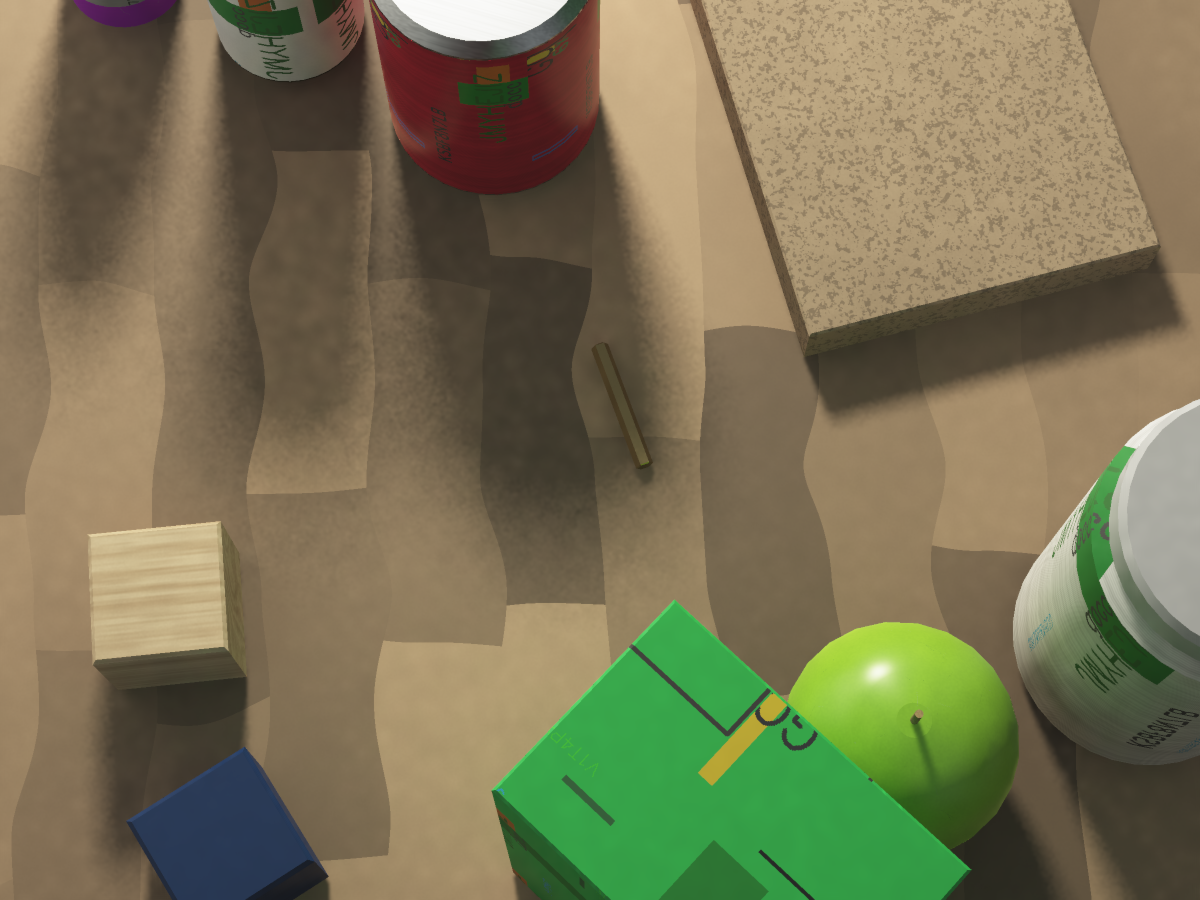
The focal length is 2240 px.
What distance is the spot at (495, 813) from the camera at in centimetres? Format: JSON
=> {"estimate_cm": 72.1}
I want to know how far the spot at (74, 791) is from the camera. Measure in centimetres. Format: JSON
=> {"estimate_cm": 72.2}
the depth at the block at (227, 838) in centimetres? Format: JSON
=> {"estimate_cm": 67.7}
